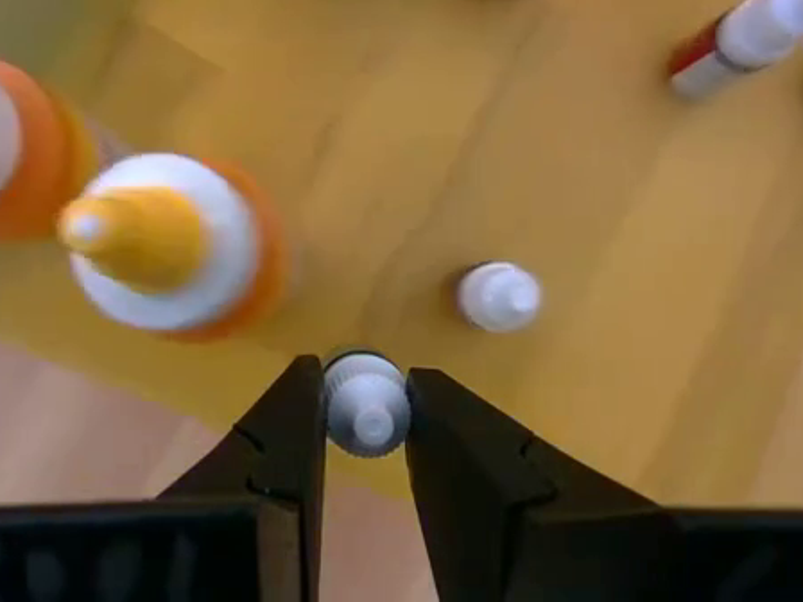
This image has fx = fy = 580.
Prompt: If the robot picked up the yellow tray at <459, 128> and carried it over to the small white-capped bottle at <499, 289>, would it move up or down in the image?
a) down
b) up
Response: a)

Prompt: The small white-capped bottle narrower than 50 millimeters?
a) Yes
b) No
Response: a)

